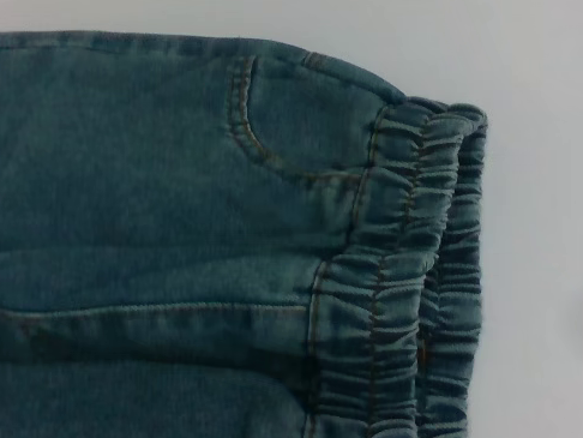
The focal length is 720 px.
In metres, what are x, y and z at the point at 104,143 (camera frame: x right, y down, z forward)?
(-0.100, -0.041, 0.390)

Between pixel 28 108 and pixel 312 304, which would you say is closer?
pixel 312 304

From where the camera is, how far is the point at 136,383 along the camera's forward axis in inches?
12.22

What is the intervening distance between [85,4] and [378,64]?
7.56 inches

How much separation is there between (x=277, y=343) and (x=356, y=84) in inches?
5.68

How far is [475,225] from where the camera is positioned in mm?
331

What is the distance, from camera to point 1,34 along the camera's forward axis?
449mm

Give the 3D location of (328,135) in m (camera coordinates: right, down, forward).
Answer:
(0.018, -0.042, 0.362)

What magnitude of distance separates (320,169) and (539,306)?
0.385 feet

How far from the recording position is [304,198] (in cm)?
34.8

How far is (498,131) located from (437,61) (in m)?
0.054

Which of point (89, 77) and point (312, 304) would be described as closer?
point (312, 304)

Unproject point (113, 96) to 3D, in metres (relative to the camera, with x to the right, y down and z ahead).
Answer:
(-0.099, -0.068, 0.405)

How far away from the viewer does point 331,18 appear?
411 millimetres

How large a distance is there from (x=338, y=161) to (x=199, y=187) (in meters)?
0.071

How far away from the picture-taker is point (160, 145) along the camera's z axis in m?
0.383

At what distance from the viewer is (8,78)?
16.84 inches

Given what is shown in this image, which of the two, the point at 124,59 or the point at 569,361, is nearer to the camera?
the point at 569,361

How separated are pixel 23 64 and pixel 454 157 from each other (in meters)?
0.263

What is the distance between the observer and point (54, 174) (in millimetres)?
386

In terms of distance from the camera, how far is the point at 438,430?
0.937 feet
